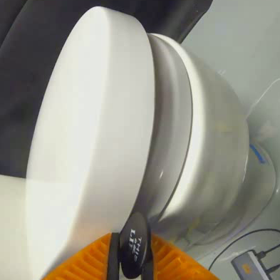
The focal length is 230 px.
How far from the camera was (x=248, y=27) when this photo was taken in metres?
0.499

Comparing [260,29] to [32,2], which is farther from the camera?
[32,2]

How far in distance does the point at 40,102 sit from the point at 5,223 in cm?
63.8

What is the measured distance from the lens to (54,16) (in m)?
0.686

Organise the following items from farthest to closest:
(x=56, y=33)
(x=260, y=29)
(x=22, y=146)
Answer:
1. (x=22, y=146)
2. (x=56, y=33)
3. (x=260, y=29)

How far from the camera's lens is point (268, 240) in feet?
1.051

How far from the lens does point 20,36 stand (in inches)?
26.51

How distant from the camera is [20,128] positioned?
0.920 metres

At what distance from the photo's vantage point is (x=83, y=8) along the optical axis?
2.347 feet

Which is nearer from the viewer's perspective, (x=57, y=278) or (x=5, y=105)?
(x=57, y=278)

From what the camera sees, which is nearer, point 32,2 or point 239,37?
point 239,37

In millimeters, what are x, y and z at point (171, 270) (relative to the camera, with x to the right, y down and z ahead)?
(16, 73, 93)

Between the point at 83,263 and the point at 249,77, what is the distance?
532 mm

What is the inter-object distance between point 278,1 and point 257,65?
25.2cm

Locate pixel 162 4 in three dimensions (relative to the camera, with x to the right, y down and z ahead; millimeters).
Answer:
(106, -687, 846)

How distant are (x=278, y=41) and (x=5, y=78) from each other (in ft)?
2.983

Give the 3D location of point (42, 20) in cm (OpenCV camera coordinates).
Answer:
(-35.3, -49.9, 67.5)

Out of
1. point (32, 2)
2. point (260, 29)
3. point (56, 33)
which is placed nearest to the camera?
point (260, 29)

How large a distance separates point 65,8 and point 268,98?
760 mm

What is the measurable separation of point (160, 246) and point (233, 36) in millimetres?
633

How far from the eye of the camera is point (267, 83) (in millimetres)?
430

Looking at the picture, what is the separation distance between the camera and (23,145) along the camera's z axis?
97.9cm

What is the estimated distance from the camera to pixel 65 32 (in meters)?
0.752
